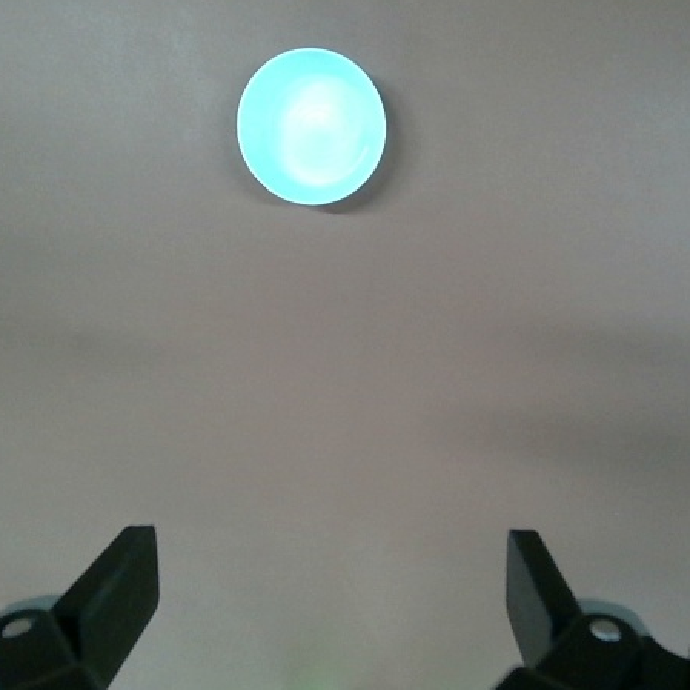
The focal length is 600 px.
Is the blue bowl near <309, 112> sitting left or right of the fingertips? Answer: Left.
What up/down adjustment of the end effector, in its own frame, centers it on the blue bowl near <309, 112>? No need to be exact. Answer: Up by 20cm.
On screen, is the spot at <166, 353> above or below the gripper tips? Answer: Above.
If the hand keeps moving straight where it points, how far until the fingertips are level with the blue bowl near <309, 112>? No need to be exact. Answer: About 37cm.
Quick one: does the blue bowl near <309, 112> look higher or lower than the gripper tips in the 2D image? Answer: Higher.
